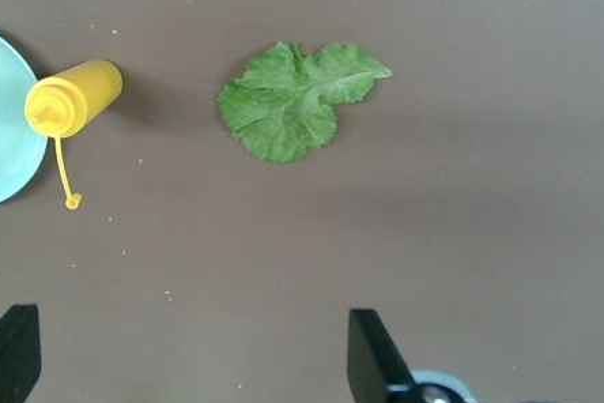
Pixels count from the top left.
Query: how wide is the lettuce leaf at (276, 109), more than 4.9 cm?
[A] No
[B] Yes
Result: B
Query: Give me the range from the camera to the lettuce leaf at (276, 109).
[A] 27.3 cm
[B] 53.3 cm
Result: B
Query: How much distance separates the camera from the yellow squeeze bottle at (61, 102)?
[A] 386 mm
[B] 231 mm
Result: A
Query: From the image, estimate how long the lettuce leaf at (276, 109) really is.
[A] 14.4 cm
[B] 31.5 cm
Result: A
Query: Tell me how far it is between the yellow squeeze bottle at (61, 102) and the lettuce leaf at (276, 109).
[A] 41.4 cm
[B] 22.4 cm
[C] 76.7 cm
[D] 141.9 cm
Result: B
